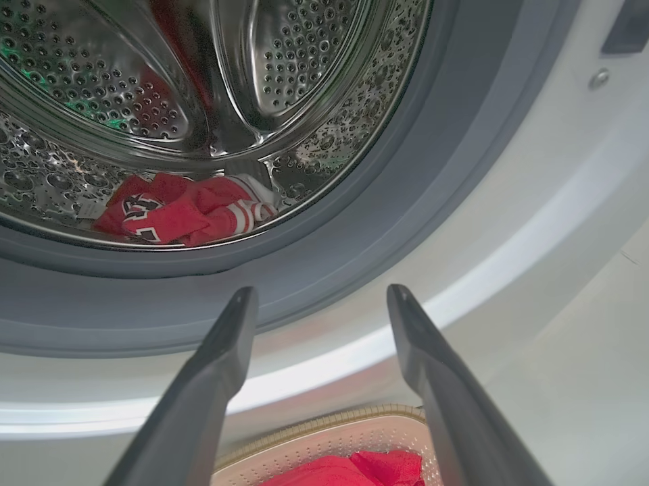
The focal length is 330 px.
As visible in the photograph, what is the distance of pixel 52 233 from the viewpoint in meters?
0.188

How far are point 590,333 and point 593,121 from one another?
1.677 feet

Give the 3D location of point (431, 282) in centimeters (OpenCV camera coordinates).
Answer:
(7.1, 2.7, 22.2)

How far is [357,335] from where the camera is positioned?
24.8cm

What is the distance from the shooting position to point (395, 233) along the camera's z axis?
0.174 m

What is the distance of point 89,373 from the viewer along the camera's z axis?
0.201m

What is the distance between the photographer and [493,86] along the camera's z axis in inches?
4.88

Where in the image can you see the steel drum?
(87,87)

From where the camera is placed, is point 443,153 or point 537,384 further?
point 537,384

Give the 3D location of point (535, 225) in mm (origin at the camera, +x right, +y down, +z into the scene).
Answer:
(121, -10, 192)

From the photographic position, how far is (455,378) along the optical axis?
0.068 metres

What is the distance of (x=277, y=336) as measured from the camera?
0.230m

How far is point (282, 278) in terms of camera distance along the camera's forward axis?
0.633ft

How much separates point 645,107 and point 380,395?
282mm

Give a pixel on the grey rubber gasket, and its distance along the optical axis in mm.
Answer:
(412, 168), 162 mm

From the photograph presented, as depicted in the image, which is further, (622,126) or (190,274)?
(190,274)

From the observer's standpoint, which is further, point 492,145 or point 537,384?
point 537,384

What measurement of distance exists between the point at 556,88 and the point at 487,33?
4.1 cm

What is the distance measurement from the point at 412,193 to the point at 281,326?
0.389 feet
